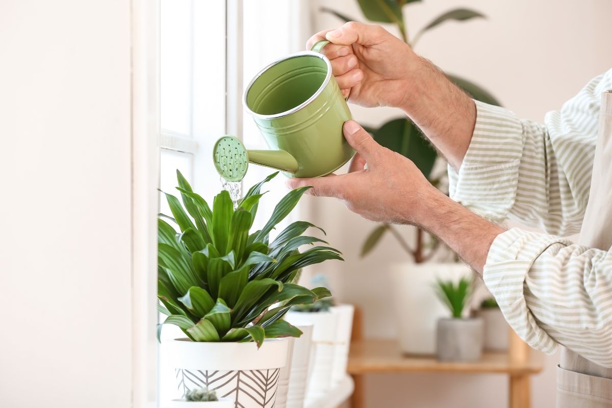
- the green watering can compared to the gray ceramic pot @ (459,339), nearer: the green watering can
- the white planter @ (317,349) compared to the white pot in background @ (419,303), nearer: the white planter
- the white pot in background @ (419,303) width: 0.22m
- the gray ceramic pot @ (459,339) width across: 0.12m
